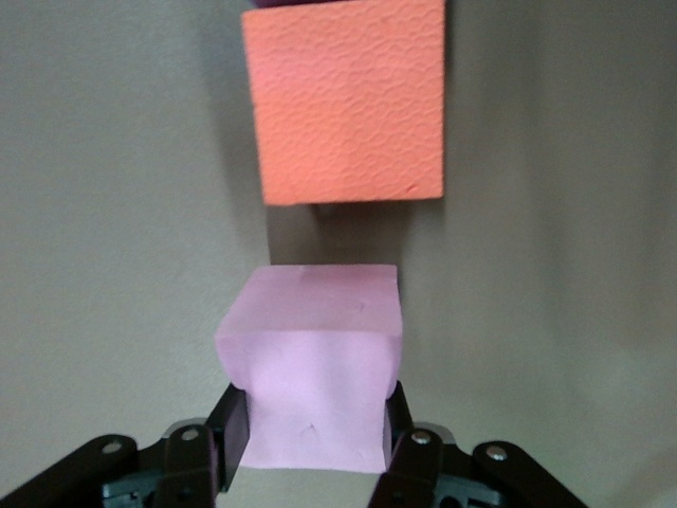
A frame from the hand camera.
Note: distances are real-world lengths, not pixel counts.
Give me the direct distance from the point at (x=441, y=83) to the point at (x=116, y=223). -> Approx. 15.7 cm
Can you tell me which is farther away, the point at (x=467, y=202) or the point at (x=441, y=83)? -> The point at (x=467, y=202)
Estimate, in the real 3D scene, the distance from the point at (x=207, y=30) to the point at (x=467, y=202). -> Approx. 14.1 cm
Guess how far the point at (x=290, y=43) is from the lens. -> Approx. 12.1 cm
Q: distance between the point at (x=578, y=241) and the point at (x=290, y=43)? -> Approx. 17.7 cm
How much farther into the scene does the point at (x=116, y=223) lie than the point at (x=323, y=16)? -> Approx. 7.3 cm
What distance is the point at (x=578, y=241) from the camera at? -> Approx. 21.4 cm
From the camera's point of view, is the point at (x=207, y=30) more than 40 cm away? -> Nope
